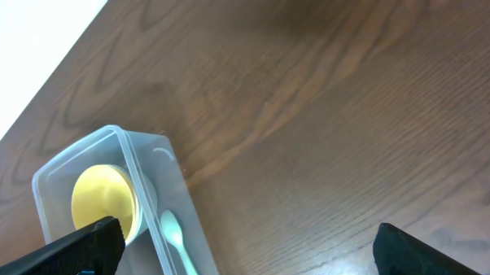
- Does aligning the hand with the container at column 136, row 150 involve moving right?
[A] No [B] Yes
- [A] No
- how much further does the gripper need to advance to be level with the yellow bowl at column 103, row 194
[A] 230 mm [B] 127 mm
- [A] 230 mm
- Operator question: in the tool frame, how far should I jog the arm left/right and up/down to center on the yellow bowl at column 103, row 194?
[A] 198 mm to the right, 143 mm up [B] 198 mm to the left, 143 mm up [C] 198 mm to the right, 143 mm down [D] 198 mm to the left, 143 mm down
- [D] 198 mm to the left, 143 mm down
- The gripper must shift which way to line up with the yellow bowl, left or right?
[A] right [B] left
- [B] left
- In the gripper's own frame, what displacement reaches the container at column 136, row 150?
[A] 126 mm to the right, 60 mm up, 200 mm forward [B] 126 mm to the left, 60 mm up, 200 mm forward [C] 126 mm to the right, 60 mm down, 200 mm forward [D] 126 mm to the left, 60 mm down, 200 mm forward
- [D] 126 mm to the left, 60 mm down, 200 mm forward
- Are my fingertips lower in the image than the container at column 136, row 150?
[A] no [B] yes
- [B] yes
